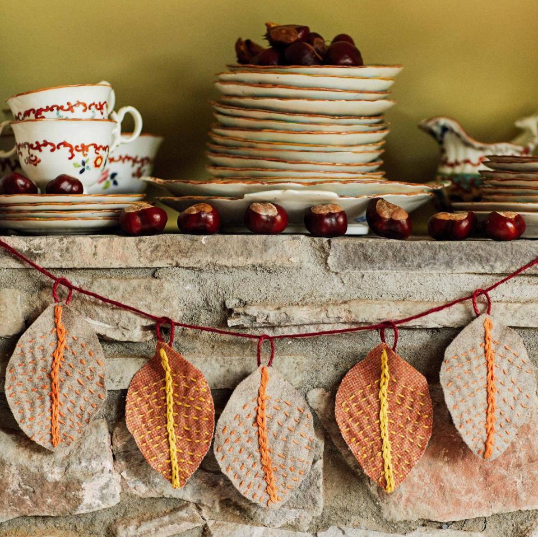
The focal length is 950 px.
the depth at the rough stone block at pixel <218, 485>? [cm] 71.3 cm
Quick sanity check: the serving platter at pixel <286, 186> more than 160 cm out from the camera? no
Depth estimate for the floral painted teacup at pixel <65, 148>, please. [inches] 29.1 in
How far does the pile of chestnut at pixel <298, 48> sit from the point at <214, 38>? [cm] 14.1 cm
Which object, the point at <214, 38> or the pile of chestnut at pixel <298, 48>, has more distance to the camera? the point at <214, 38>
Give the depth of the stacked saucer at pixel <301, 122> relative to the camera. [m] 0.757 m
